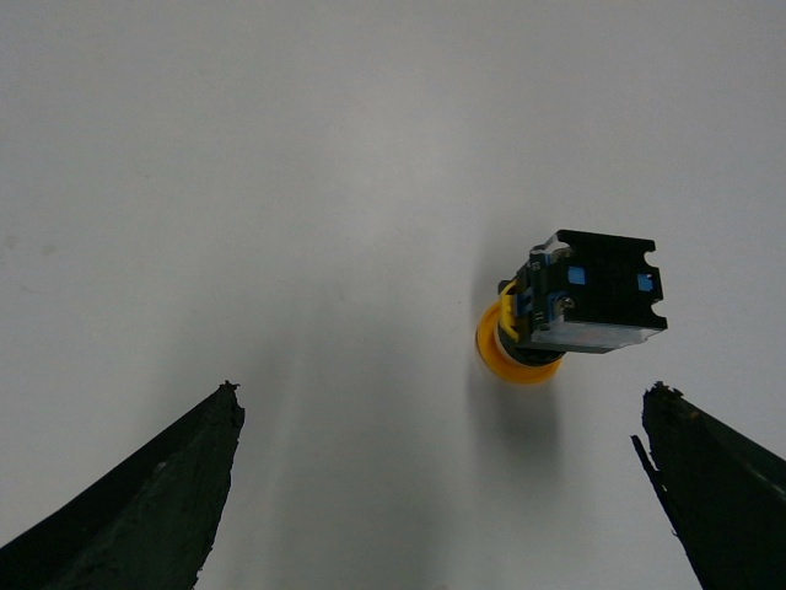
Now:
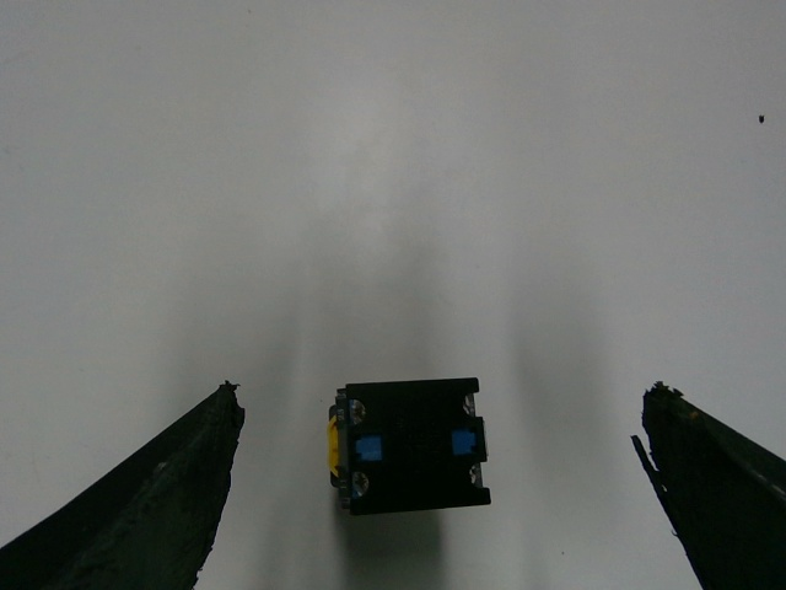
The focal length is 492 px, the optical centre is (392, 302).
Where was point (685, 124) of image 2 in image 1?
[753, 131]
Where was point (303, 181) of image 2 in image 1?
[441, 135]
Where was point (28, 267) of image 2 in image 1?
[214, 173]
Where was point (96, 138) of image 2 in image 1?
[270, 80]
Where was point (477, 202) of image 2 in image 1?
[583, 169]
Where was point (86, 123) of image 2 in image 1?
[262, 68]
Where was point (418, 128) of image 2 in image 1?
[534, 106]
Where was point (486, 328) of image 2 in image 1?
hidden
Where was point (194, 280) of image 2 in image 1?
[352, 200]
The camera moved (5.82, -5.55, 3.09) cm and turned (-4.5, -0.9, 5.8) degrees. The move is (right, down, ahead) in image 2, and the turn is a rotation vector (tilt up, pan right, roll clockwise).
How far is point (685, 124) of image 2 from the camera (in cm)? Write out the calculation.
Same point in image 1: (753, 131)
Lens distortion: small
Corrected for the turn = (753, 131) rotated by (4.5, 0.9, -5.8) degrees = (756, 46)
Parallax in y = 46 - 124 = -78 px
Pixels from centre = 46 - 302 = -256 px
Depth = (focal length · move down - pixels from centre · move ahead) / parallax = (492 · (-5.55) - (-256) · 3.09) / (-78) = (-2730.6 - (-791.04)) / (-78) = -1939.56 / (-78) = 24.9 cm
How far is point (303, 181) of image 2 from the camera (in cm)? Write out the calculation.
Same point in image 1: (441, 135)
Lens distortion: small
Corrected for the turn = (441, 135) rotated by (4.5, 0.9, -5.8) degrees = (431, 86)
Parallax in x = 431 - 303 = 128 px
Pixels from centre = 431 - 392 = 39 px
Depth = (focal length · move right - pixels from centre · move ahead) / parallax = (492 · 5.82 - 39 · 3.09) / 128 = (2863.44 - 120.51) / 128 = 2742.93 / 128 = 21.4 cm
